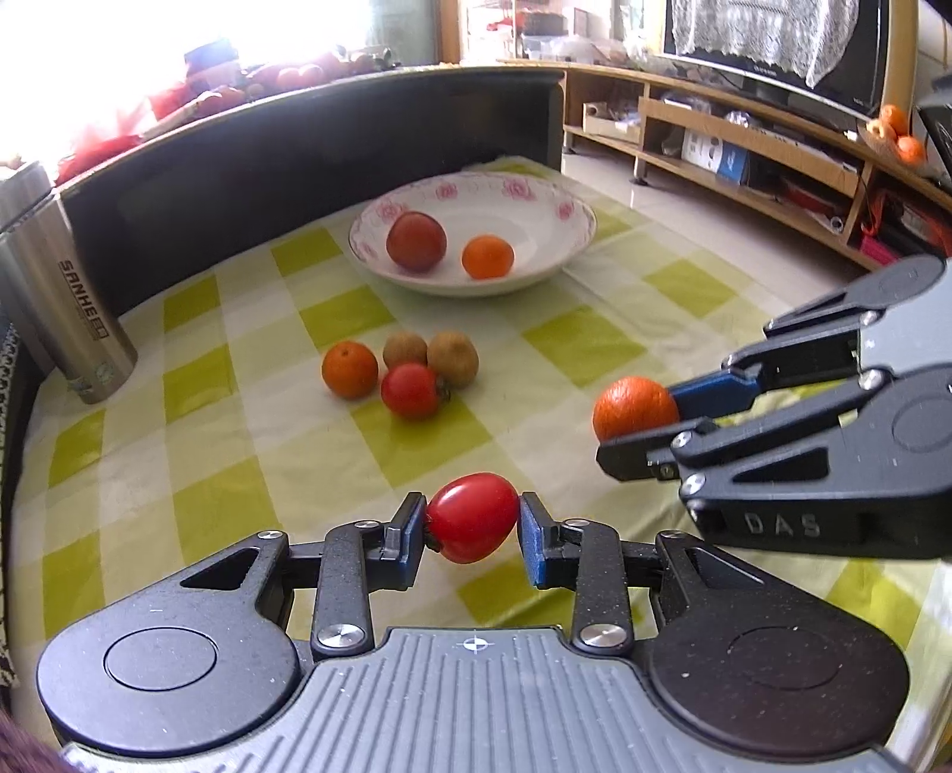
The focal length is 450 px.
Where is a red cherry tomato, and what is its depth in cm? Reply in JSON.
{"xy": [472, 516], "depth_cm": 13.6}
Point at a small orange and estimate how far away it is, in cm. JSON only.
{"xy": [487, 256], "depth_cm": 28.1}
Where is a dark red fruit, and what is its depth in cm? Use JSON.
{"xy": [415, 241], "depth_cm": 29.2}
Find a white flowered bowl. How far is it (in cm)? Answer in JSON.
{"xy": [536, 194], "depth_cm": 35.5}
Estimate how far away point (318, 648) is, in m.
0.059
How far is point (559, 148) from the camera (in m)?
0.495
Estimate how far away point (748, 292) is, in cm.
29.1
